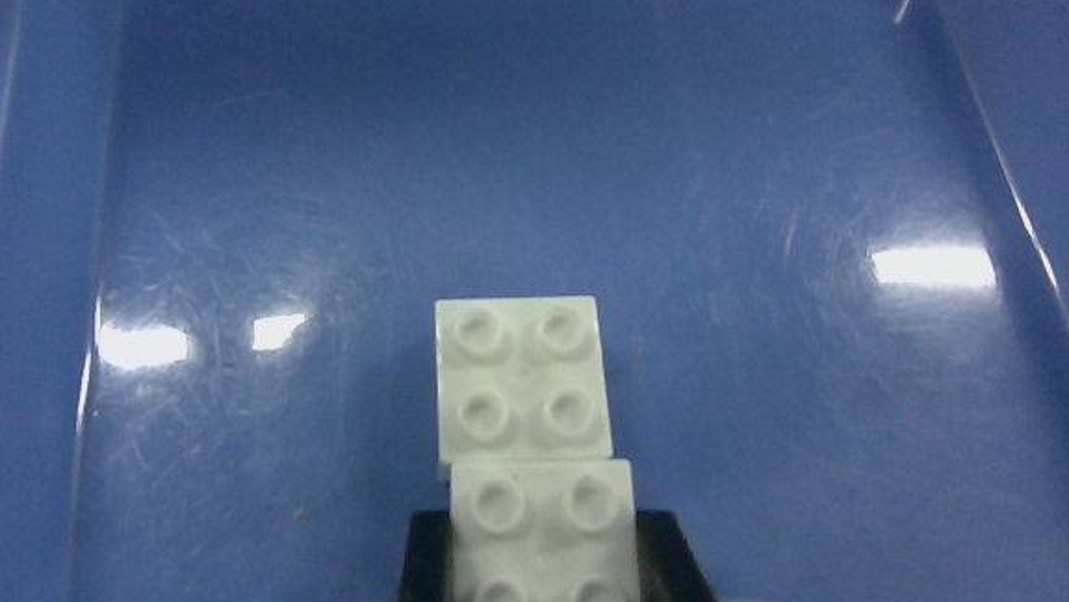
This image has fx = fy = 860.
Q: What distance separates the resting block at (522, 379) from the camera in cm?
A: 16.3 centimetres
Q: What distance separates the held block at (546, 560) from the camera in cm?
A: 14.7 centimetres
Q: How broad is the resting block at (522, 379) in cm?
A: 3.2 centimetres
